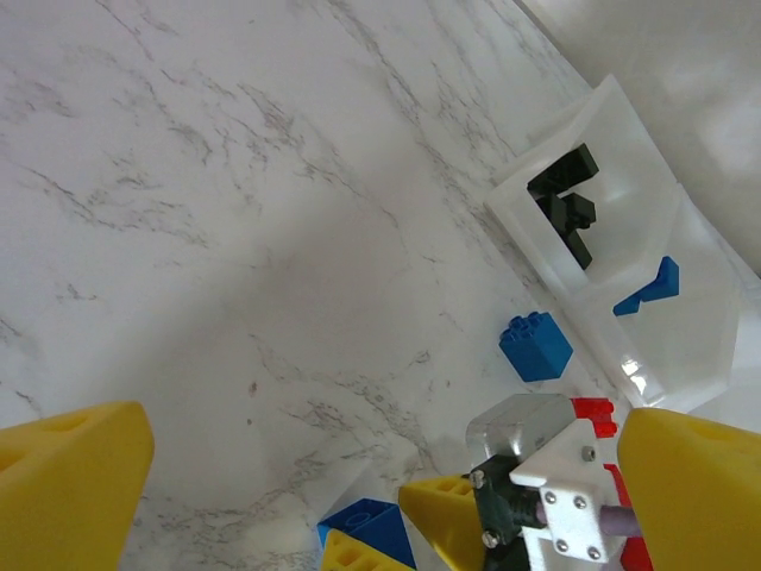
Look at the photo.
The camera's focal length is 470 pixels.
What's the horizontal offset of the blue lego located at [535, 344] from the tool tip in this view? (Unit: cm) -> right: 10.7cm
Q: how far are the fingertips from the blue brick located at [664, 290]? (Unit: cm) -> 39.7cm
Work out how far the blue lego located at [535, 344] is from the camera's viewpoint. (Unit: cm) -> 33.0cm
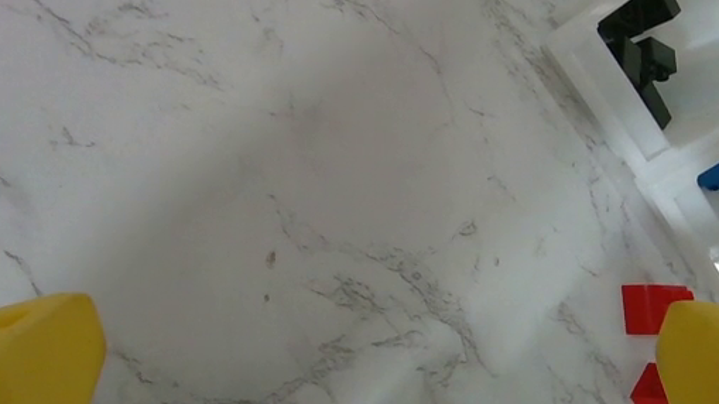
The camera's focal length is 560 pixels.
What's the horizontal offset of the dark block located at [651, 7] from the tool tip in this view? (Unit: cm) -> right: 21.1cm
Work out how far the dark block located at [651, 7] is from the camera's viewpoint. (Unit: cm) -> 43.1cm
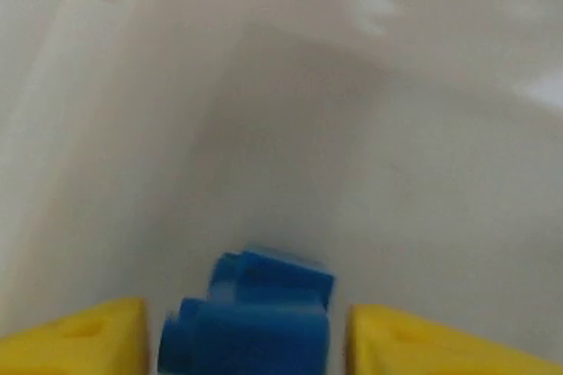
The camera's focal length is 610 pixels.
Work out how far the blue lego located at [247, 347] is from the camera's viewpoint. (Unit: cm) -> 8.1cm
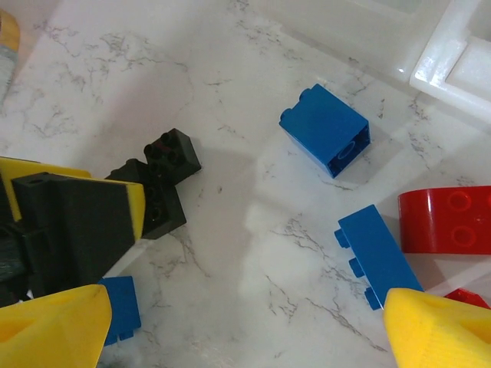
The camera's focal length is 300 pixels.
Work out how far the red lego located at [443, 220] is from the camera's viewpoint. (Unit: cm) -> 14.1cm
